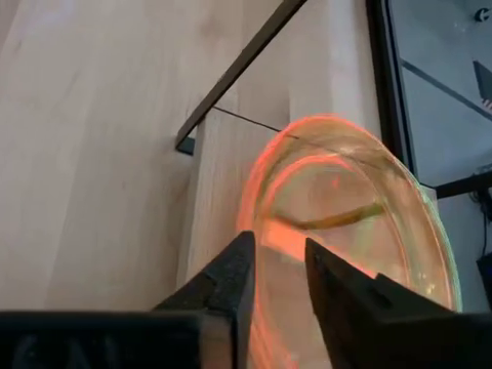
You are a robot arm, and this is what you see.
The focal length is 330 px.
the translucent orange plate at x=350, y=209 distance from lens: 19 centimeters
the translucent orange plate at x=350, y=209 L/R: Right
